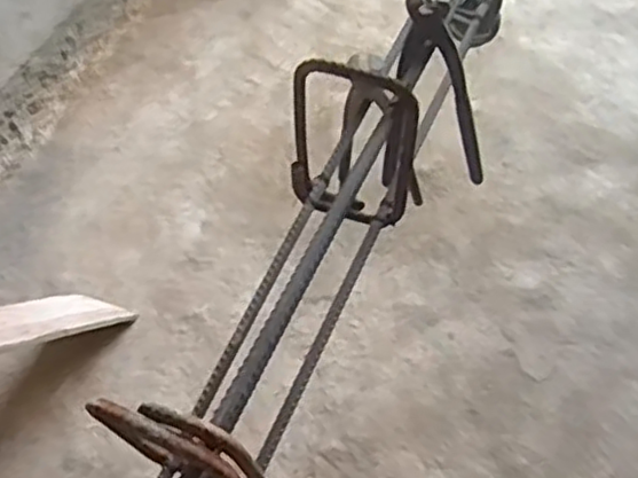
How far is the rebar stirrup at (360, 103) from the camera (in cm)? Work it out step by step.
Opposite edges: (353, 67), (353, 220)
True size: about 11.9 cm
Size in pixels = 220 - 67 = 153 px
Focal length: about 750 px
Distance = focal length * true size / size in pixels = 750 * 11.9 / 153 = 58.3 cm
